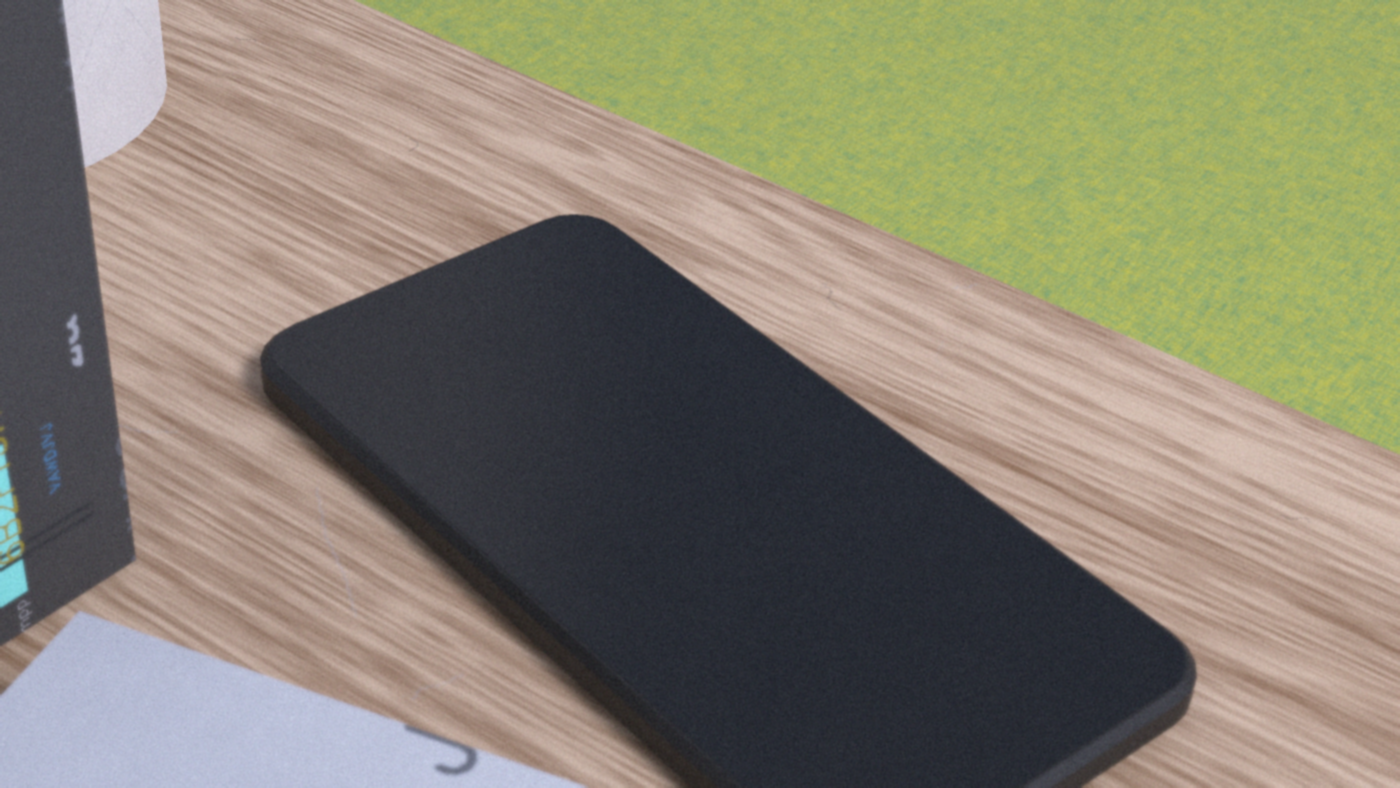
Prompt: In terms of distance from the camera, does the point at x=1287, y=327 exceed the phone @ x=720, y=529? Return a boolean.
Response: True

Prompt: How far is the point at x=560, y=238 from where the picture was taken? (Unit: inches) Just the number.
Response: 18.1

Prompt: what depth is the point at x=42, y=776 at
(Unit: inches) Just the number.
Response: 12.7

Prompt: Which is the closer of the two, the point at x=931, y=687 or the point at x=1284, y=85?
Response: point at x=931, y=687

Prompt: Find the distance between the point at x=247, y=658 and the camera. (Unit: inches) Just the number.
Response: 15.0

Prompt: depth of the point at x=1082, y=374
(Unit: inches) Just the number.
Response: 17.6

